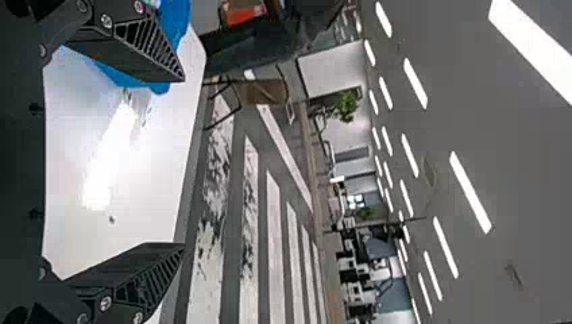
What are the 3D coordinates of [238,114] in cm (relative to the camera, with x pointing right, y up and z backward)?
(-60.2, 54.3, -340.1)

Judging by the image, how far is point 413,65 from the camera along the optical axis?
5166mm

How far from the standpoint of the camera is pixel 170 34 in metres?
0.582

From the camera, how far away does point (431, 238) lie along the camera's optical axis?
18.720 ft

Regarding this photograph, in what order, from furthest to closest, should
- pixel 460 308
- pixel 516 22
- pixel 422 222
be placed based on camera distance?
pixel 422 222
pixel 460 308
pixel 516 22

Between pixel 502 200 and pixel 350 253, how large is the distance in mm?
5074

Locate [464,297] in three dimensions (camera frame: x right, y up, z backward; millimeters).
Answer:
(2749, -2155, -4567)

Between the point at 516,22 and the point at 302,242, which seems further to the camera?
the point at 302,242

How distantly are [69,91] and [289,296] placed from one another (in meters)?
3.632

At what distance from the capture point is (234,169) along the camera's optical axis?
288.4cm

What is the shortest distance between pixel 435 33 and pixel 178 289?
4.455m

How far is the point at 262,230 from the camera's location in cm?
322.1

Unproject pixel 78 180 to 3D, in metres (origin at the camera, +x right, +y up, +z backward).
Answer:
(-0.273, -0.025, -0.375)

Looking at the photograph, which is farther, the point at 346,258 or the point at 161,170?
the point at 346,258

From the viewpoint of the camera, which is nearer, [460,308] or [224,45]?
[224,45]

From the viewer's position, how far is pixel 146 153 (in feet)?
1.703

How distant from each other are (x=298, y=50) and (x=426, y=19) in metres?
3.526

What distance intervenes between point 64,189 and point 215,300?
1.913m

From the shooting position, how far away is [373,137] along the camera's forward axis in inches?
345.70

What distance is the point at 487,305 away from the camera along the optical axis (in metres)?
3.877

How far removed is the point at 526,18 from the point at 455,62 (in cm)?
147.2

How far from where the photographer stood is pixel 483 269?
3.867 meters

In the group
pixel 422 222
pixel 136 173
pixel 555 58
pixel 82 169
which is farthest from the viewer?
pixel 422 222
